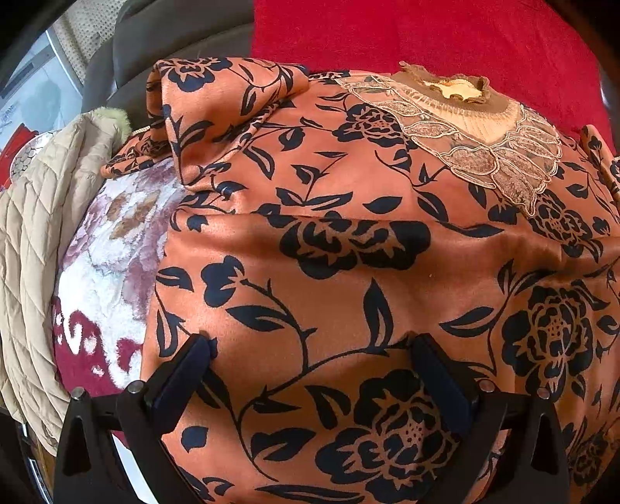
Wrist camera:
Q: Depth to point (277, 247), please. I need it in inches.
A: 4.2 inches, roughly.
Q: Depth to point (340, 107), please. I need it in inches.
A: 6.8 inches, roughly.
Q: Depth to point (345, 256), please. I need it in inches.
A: 4.0 inches, roughly.
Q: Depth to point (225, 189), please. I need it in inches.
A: 4.9 inches, roughly.
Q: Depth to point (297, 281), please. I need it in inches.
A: 4.1 inches, roughly.
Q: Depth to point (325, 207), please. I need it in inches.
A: 4.8 inches, roughly.
